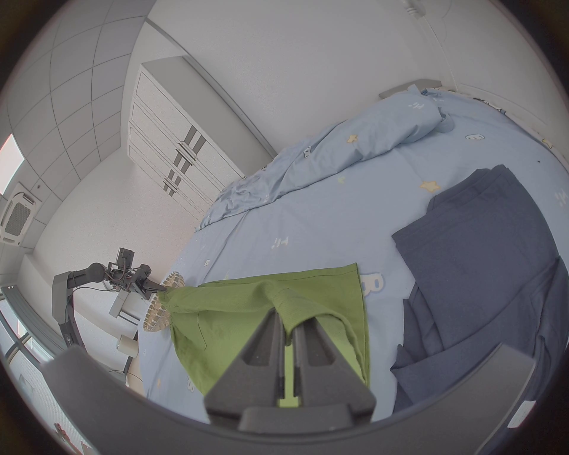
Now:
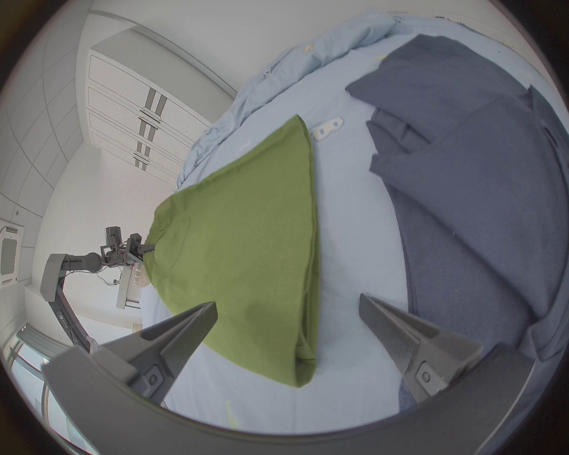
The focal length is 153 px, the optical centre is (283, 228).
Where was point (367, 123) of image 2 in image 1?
[404, 300]
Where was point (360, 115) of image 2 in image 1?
[400, 285]
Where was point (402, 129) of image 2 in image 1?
[429, 327]
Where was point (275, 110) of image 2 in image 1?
[314, 209]
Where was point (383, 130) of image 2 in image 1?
[414, 317]
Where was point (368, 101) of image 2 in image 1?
[411, 268]
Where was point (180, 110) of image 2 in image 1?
[216, 154]
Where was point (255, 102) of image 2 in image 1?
[293, 183]
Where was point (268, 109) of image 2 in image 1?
[305, 199]
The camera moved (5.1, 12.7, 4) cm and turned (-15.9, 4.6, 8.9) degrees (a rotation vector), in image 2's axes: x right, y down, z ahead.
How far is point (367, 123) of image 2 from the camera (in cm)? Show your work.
In image 1: (404, 300)
Lens distortion: too large to triangulate
Estimated depth ≈ 12.5 cm
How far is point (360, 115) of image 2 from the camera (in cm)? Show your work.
In image 1: (400, 285)
Lens distortion: too large to triangulate
Estimated depth ≈ 13.7 cm
